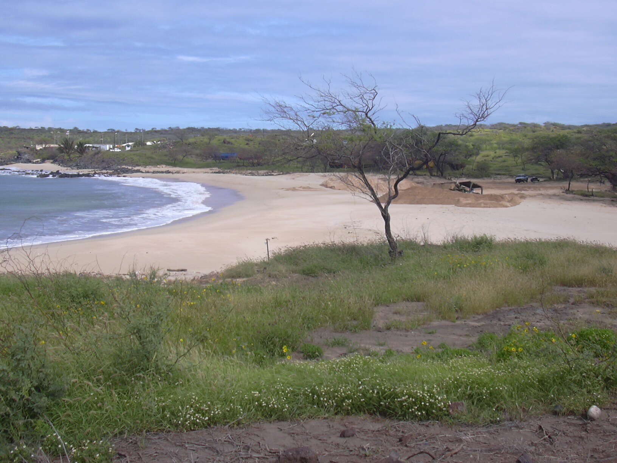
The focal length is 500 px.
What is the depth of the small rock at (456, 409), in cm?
380.9
